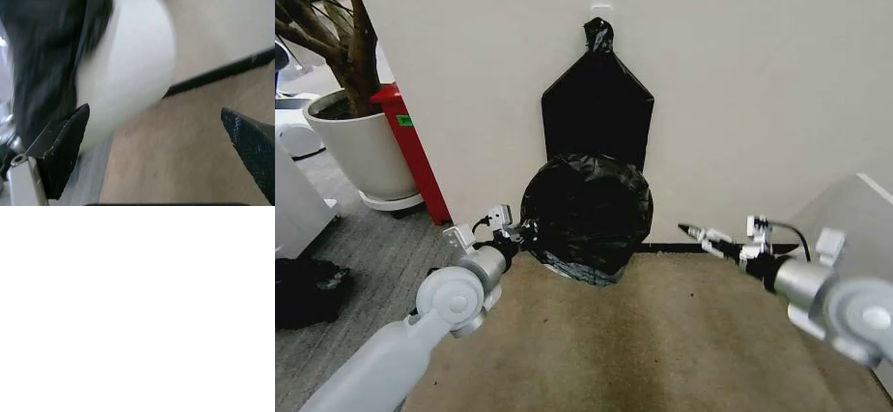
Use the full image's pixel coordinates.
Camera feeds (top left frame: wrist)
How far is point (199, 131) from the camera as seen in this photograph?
0.60 metres

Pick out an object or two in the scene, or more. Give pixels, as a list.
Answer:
- trash bin [129,63]
- black garbage bag [48,55]

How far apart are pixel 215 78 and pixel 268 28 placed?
0.21 metres

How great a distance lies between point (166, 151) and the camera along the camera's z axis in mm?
667

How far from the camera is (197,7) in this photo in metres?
0.46

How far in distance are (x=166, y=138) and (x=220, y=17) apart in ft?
1.39

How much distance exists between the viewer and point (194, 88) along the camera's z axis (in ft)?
2.31

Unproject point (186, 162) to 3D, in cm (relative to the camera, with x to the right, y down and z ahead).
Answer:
(19.6, 17.8, 58.7)

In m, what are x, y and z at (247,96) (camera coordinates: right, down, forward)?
(0.403, -0.017, 0.535)

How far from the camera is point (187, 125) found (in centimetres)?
65.0

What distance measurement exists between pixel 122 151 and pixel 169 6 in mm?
625

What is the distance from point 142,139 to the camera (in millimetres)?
797

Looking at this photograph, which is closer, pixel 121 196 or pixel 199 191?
pixel 199 191

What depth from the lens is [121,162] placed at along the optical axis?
2.724ft

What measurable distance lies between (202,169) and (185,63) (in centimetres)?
32.2

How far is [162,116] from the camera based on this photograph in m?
0.77

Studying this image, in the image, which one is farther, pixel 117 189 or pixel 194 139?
pixel 117 189
